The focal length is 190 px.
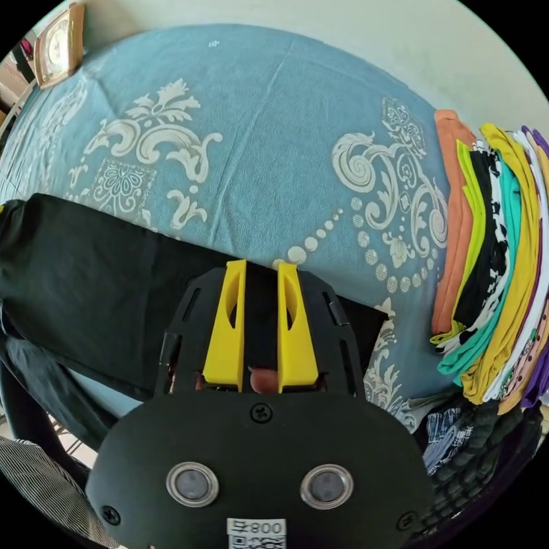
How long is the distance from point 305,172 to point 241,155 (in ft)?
0.283

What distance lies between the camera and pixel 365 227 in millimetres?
230

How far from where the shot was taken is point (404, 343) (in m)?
0.242

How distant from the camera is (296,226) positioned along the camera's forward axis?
0.717ft

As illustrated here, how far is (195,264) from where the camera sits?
7.94 inches

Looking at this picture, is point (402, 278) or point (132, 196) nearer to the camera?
point (132, 196)

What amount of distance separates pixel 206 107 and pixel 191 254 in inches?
8.92

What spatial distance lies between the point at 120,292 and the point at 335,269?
277mm

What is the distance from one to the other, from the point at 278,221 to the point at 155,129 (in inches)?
9.36

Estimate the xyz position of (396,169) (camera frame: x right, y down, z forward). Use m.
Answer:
(0.199, -0.166, 0.236)

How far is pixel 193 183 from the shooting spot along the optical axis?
8.05 inches

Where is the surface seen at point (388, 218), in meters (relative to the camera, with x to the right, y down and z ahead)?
(0.166, -0.080, 0.235)

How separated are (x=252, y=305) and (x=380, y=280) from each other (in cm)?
17.4

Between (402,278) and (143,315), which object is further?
(402,278)

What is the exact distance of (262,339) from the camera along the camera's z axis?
0.699ft

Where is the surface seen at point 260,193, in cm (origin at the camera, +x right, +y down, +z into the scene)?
(-1.6, -9.9, 21.3)

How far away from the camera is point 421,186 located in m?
0.244

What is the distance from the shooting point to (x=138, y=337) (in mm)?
194

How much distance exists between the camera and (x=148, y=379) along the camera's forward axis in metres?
0.197

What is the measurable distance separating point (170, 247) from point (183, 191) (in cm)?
7.3
